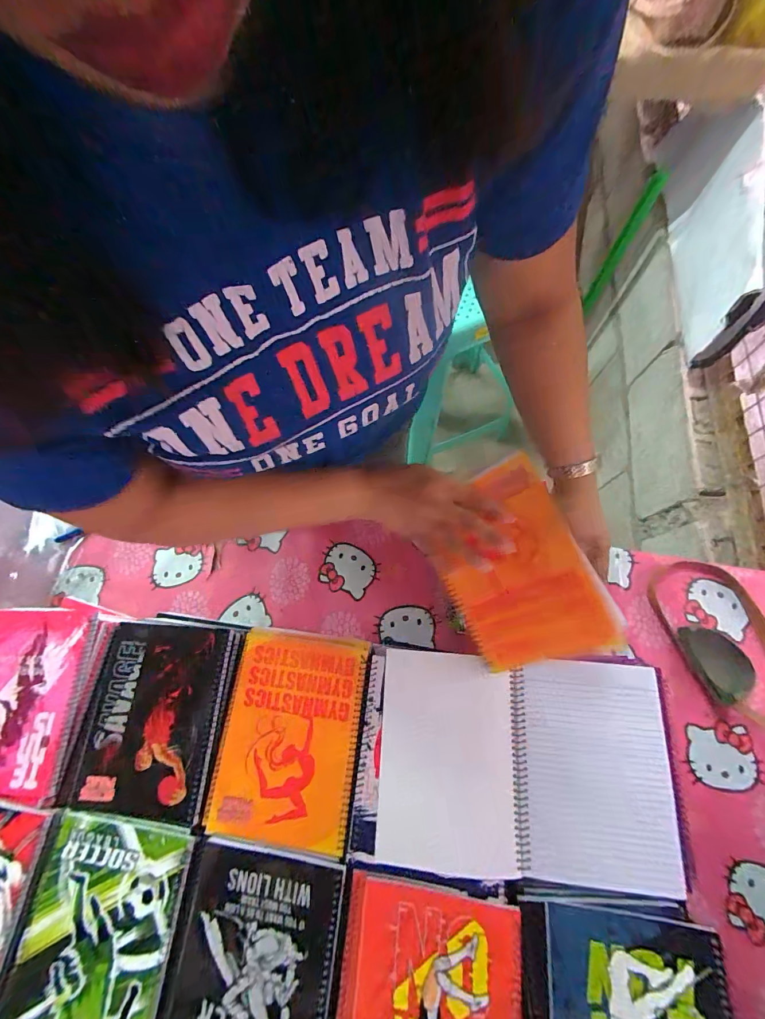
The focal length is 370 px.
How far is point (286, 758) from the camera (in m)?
0.41
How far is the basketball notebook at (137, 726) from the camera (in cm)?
43.4
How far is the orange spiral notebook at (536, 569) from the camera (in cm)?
39.0
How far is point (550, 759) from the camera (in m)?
0.38
